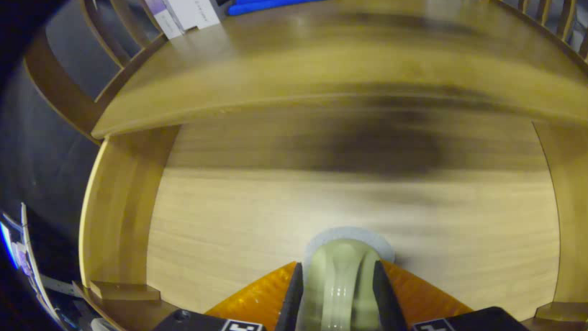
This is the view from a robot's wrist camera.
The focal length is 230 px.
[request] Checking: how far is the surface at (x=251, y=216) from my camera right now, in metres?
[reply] Its depth is about 0.222 m.
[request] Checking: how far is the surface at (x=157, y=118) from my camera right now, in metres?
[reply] Its depth is about 0.141 m.
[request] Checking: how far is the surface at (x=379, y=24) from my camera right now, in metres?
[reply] Its depth is about 0.138 m.
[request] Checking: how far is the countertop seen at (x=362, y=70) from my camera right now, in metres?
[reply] Its depth is about 0.111 m.
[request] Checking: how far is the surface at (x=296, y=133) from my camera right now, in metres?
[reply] Its depth is about 0.254 m.
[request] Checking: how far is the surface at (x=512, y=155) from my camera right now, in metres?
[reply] Its depth is about 0.171 m.
